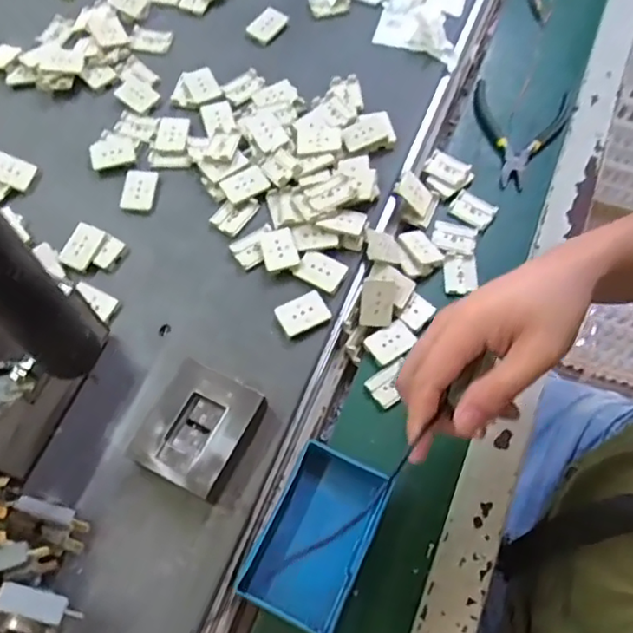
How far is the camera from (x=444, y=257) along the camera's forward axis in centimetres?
52.8

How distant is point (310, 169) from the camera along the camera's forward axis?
0.51 m

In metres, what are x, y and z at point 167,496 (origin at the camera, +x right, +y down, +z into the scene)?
(-0.103, 0.124, 0.417)

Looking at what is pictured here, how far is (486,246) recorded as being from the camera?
54.0 centimetres

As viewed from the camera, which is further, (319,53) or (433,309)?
(319,53)

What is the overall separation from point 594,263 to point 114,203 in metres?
0.38

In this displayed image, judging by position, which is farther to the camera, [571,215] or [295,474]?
[571,215]

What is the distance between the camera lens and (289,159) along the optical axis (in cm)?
51.7

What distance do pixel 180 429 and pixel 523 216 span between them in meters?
0.35

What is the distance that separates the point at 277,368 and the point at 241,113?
0.793 ft

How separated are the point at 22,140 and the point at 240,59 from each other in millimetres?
221

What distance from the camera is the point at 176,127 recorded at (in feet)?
1.77

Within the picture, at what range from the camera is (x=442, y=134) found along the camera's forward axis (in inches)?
24.39

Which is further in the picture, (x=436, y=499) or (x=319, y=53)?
(x=319, y=53)

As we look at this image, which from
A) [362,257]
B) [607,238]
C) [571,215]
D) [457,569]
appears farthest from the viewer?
[571,215]

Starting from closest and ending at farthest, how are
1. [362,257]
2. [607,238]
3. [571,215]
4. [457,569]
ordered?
1. [607,238]
2. [457,569]
3. [362,257]
4. [571,215]

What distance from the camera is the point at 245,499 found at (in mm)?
414

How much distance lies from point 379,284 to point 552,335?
0.18m

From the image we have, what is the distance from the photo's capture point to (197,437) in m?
0.42

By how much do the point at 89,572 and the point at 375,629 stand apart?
194 mm

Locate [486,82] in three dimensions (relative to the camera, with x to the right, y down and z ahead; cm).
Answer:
(16.5, -22.8, 60.6)

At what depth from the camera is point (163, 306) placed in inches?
18.84

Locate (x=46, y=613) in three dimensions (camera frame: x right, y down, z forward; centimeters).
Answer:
(-15.4, 16.9, 34.2)
